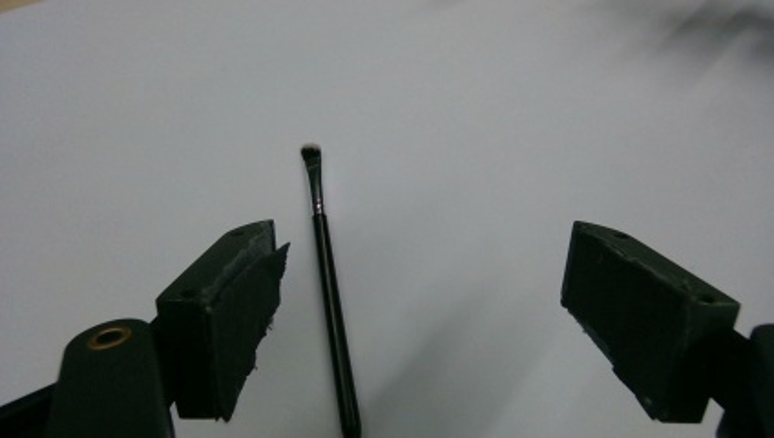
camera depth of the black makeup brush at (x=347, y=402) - 0.15 m.
